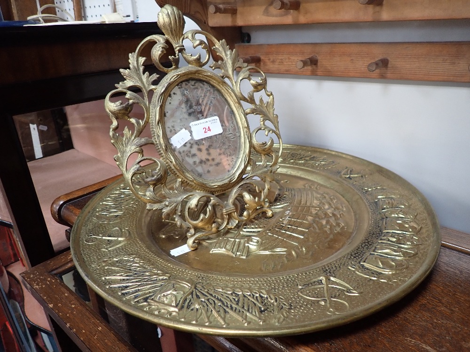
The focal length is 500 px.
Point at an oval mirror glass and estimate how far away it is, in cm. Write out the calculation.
Pixel: (202, 129)
Edges: (183, 81), (222, 178)
Apparent span = √((222 − 183)² + (178 − 81)²) = 105 px
Actual span ≈ 13.2 cm
Distance = focal length × actual span ÷ apparent span = 500 × 13.2 ÷ 105 = 62.9 cm
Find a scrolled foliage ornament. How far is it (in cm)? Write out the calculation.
Pixel: (195, 156)
Edges: (161, 8), (225, 232)
Apparent span = √((225 − 161)² + (232 − 8)²) = 233 px
Actual span ≈ 29.2 cm
Distance = focal length × actual span ÷ apparent span = 500 × 29.2 ÷ 233 = 62.7 cm
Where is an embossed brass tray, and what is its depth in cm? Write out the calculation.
Pixel: (265, 258)
Edges: (82, 272), (440, 235)
Apparent span = √((440 − 82)² + (272 − 235)²) = 360 px
Actual span ≈ 41.1 cm
Distance = focal length × actual span ÷ apparent span = 500 × 41.1 ÷ 360 = 57.1 cm
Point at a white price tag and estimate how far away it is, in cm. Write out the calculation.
Pixel: (206, 127)
Edges: (191, 130), (220, 124)
Apparent span = √((220 − 191)² + (130 − 124)²) = 30 px
Actual span ≈ 3.7 cm
Distance = focal length × actual span ÷ apparent span = 500 × 3.7 ÷ 30 = 61.7 cm
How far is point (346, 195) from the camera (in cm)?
69.0
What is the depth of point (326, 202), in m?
0.680
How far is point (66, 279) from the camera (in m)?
0.627
